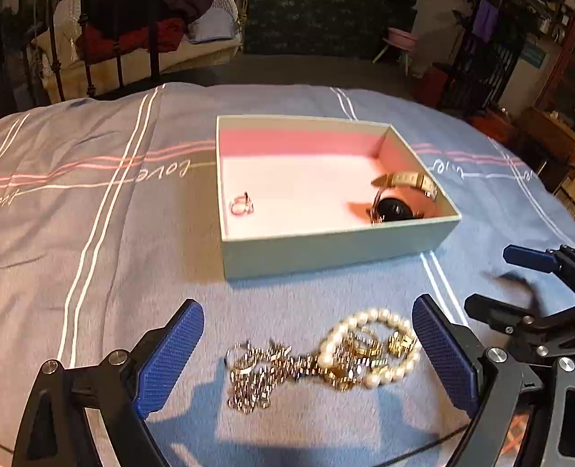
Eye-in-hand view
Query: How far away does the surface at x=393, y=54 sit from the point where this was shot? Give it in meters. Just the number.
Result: 2.403
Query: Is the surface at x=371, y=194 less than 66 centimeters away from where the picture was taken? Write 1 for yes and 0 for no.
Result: 1
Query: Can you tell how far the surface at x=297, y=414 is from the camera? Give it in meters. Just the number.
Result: 0.142
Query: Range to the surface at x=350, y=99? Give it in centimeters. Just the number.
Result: 42.6
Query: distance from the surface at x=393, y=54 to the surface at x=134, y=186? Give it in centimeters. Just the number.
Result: 312.8
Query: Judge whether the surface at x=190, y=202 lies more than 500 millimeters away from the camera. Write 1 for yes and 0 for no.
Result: 0
